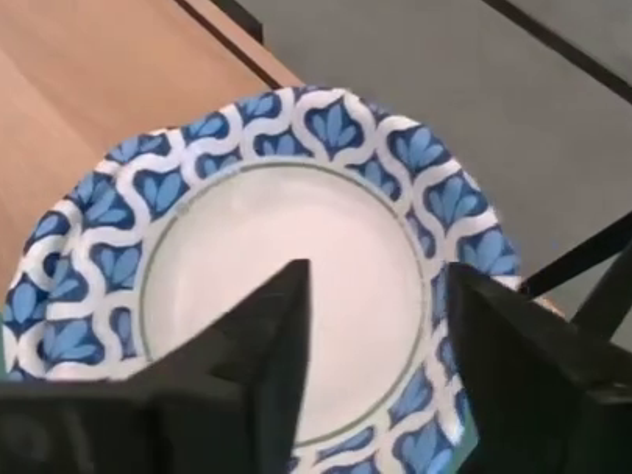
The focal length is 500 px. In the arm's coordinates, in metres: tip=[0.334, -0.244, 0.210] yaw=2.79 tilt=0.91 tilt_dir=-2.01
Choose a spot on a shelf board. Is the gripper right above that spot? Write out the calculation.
Shelf board: pixel (30, 53)
Going straight down, the gripper lands at: (324, 394)
Error right in the picture ≈ -0.208 m
Error up in the picture ≈ 0.228 m
Picture right, in the arm's axes = (cos(yaw), sin(yaw)) = (cos(2.79), sin(2.79)) = (-0.939, 0.344)
Picture up, in the arm's axes = (-sin(yaw), cos(yaw)) = (-0.344, -0.939)
Move = error right × picture right + error up × picture up = -0.208 × (-0.939, 0.344) + 0.228 × (-0.344, -0.939) = (0.117, -0.286) m
Goal = tip + move = (0.334, -0.244) + (0.117, -0.286) = (0.451, -0.530) m
Length of the move = √(0.117² + (-0.286)²) = 0.309 m
Lined up (within 0.02 m)? 0.309 ≥ 0.02, so no
